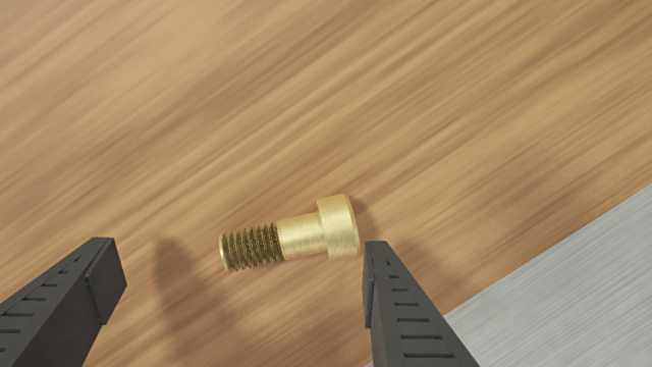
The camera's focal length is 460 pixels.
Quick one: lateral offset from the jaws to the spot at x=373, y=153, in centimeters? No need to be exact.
I'd say 4 centimeters right.
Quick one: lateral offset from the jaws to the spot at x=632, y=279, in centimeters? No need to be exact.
I'd say 13 centimeters right.
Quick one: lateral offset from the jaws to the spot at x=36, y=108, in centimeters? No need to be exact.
I'd say 6 centimeters left.
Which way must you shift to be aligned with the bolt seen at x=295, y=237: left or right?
That's right.
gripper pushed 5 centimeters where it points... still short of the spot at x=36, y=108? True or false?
false
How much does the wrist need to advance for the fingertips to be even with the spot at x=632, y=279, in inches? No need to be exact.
1 inch more.
